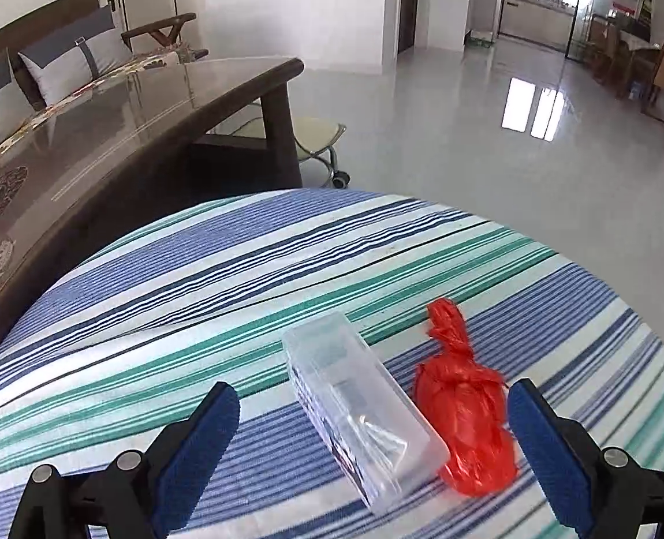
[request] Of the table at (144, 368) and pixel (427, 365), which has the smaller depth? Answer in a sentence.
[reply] For the table at (144, 368) versus pixel (427, 365), closer to the camera is pixel (427, 365).
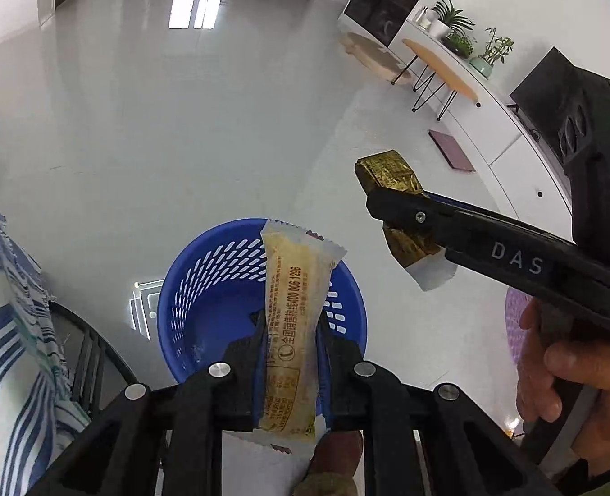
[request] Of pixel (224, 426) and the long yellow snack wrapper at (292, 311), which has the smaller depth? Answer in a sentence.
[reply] For pixel (224, 426) versus the long yellow snack wrapper at (292, 311), closer to the camera is pixel (224, 426).
